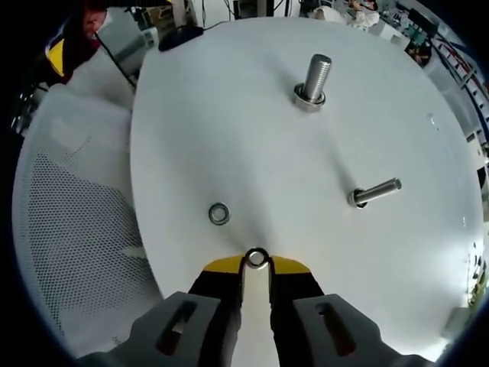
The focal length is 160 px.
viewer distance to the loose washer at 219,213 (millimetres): 136
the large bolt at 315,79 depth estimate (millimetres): 118
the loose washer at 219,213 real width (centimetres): 1.9
